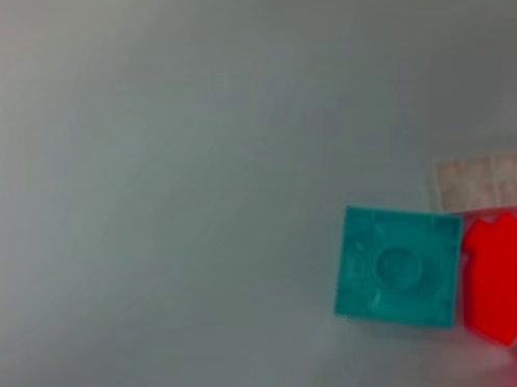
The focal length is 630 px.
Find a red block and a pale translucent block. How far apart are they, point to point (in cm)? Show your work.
Red block: at (492, 273), depth ≈ 17.2 cm
Pale translucent block: at (474, 179), depth ≈ 18.1 cm
Difference across the image ≈ 2.6 cm
Depth difference = 18.1 − 17.2 = 0.9 cm
Distance = √(difference across the image² + depth difference²) = √(2.6² + 0.9²) = 2.8 cm
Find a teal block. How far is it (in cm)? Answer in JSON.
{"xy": [399, 265], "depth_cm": 18.0}
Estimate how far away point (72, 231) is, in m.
0.212
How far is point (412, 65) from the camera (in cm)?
19.6
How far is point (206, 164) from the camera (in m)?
0.205
